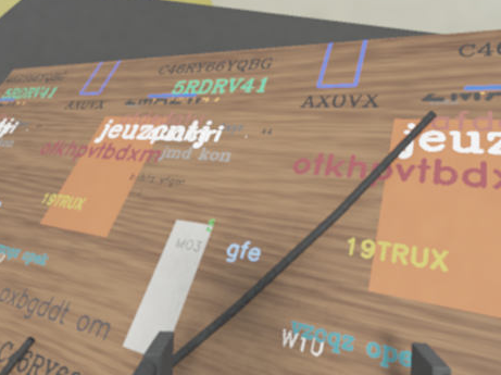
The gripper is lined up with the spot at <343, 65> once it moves 40 mm to the right and 124 mm up.
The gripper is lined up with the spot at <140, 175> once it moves 86 mm to the left and 57 mm up.
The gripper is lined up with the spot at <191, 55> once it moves 65 mm to the left and 149 mm up.
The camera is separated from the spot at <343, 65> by 225 mm.
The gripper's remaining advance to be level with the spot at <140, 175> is 120 mm.
